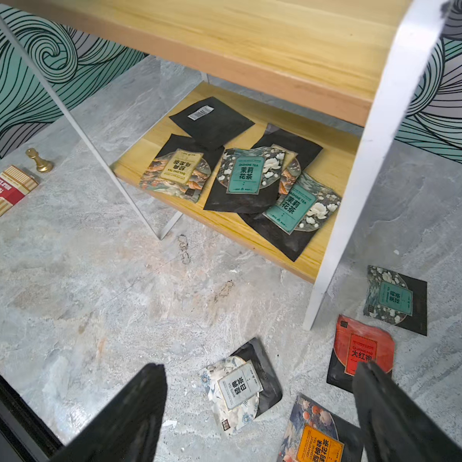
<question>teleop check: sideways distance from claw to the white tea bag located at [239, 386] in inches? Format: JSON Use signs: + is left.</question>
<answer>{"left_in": 0.9}</answer>
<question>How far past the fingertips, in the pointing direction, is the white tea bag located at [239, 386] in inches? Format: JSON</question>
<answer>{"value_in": 6.1}</answer>
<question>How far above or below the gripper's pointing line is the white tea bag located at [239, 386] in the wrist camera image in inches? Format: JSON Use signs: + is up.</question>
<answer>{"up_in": -9.4}</answer>
